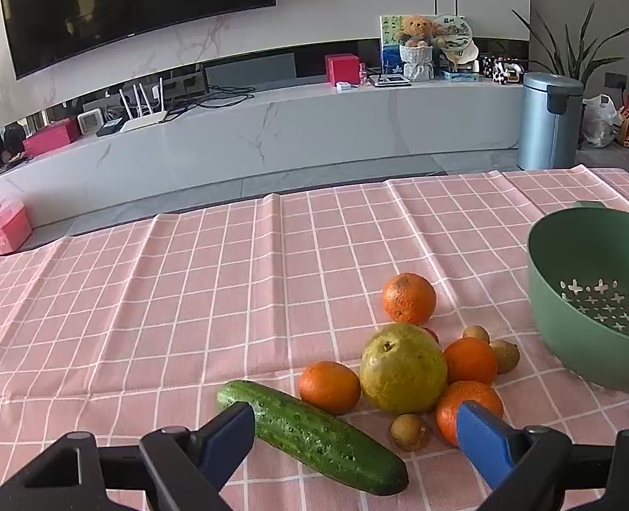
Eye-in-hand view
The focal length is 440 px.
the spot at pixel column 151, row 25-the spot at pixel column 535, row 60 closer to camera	The spot at pixel column 151, row 25.
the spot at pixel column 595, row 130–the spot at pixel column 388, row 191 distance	1.83 metres.
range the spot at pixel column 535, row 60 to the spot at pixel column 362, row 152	1.04 metres.
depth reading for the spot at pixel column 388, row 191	0.60 metres.
